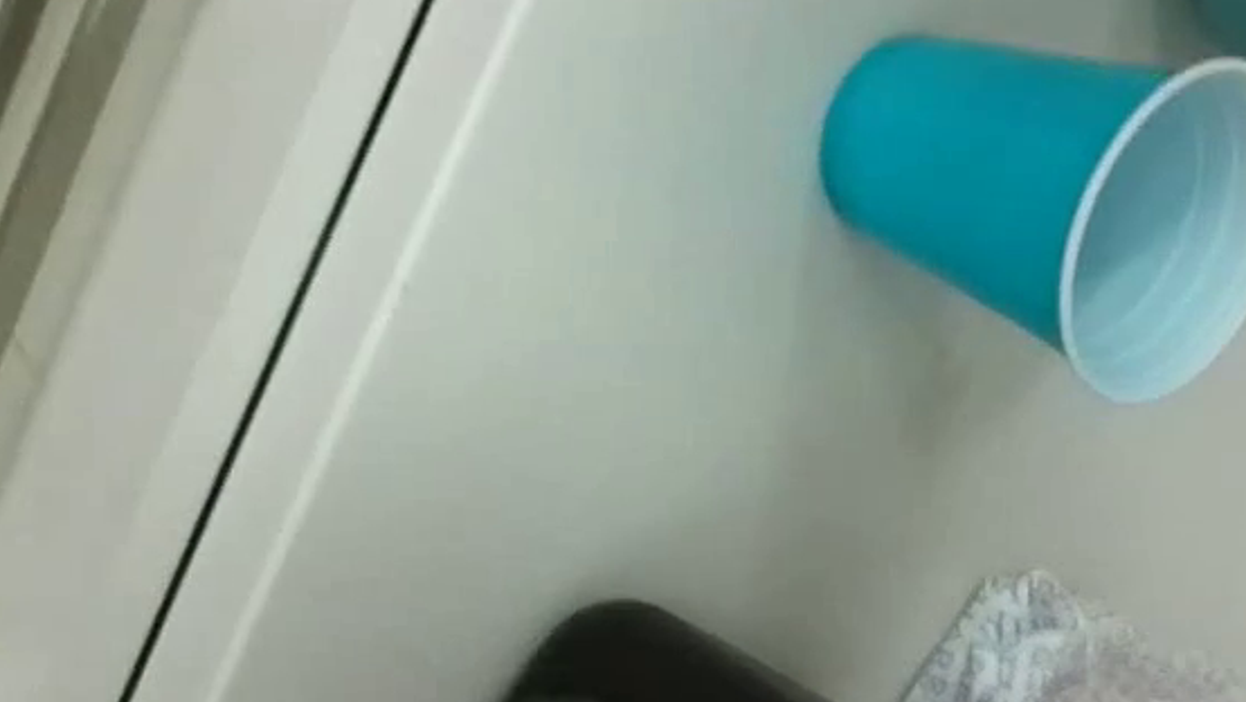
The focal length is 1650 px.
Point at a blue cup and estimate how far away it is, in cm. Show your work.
Position in the image: (1071, 181)
Opposite edges: (1045, 341), (1065, 56)
Span in pixels = √((1065 − 1045)² + (341 − 56)²) = 286 px
Physical span ≈ 8.0 cm
Depth = focal length × physical span / span in pixels = 1650 × 8.0 / 286 = 46.2 cm
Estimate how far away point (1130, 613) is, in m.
0.770
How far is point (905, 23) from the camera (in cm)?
51.9
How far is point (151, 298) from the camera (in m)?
0.519
